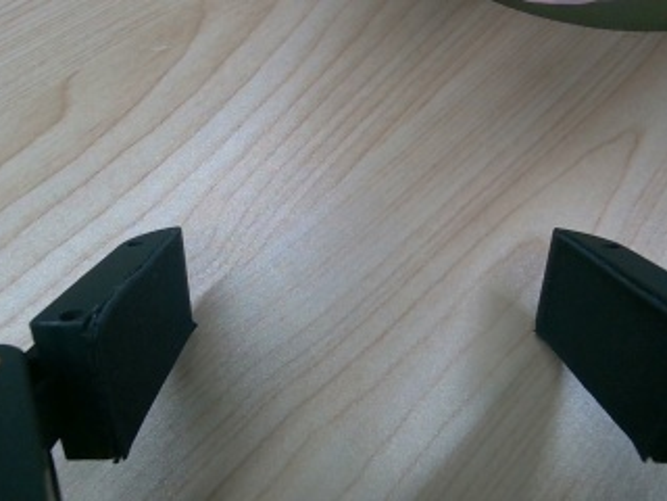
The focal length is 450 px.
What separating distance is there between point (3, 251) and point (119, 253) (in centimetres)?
5.3

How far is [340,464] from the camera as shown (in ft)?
0.294

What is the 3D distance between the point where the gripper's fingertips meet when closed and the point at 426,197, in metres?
0.027

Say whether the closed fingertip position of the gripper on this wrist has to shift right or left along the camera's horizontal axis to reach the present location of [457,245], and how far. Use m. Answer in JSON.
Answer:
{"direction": "right", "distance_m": 0.022}

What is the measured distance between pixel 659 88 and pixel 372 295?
11.0 centimetres

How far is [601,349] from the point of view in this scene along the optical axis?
7.5 centimetres

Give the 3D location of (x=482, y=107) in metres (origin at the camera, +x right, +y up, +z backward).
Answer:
(0.043, 0.041, -0.131)

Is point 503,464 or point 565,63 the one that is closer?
point 503,464

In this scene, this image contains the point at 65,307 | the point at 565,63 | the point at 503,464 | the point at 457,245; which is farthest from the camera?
the point at 565,63

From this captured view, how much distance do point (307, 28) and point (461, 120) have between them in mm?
58

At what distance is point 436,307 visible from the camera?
0.104 metres

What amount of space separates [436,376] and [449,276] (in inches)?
0.94

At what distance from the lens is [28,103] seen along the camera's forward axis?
0.130 metres

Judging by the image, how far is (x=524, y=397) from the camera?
96mm

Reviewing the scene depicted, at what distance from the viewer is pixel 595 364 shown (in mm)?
77

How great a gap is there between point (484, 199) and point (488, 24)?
68 mm

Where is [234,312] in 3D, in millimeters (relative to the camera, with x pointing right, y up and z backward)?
(-23, -14, -103)

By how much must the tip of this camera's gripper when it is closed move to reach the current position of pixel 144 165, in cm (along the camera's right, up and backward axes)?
(-5.9, 3.0, -0.7)

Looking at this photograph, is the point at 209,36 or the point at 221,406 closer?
the point at 221,406

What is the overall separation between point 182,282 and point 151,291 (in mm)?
11

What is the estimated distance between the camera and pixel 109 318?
63 mm

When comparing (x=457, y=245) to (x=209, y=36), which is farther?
(x=209, y=36)

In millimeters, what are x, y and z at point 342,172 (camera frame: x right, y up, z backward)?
(2, 21, -120)

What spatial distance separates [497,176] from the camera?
120 millimetres

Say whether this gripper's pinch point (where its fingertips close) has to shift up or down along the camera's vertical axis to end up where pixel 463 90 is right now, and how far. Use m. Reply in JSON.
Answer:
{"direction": "up", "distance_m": 0.055}

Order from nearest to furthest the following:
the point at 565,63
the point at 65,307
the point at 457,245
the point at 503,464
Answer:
the point at 65,307
the point at 503,464
the point at 457,245
the point at 565,63

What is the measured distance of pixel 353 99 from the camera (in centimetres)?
13.2
